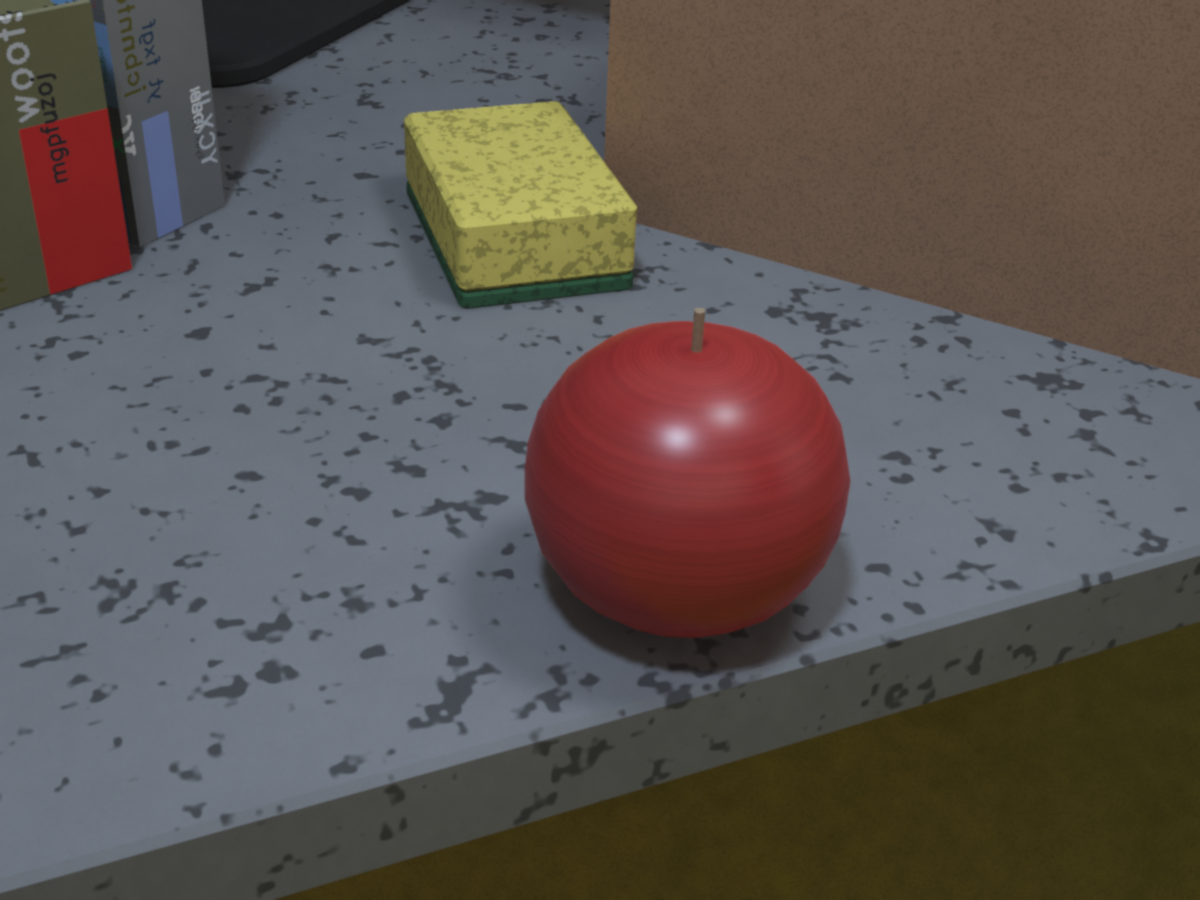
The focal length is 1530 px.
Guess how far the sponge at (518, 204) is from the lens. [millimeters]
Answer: approx. 499 mm
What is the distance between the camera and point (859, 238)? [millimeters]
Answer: approx. 520 mm
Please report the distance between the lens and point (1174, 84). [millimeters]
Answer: approx. 445 mm
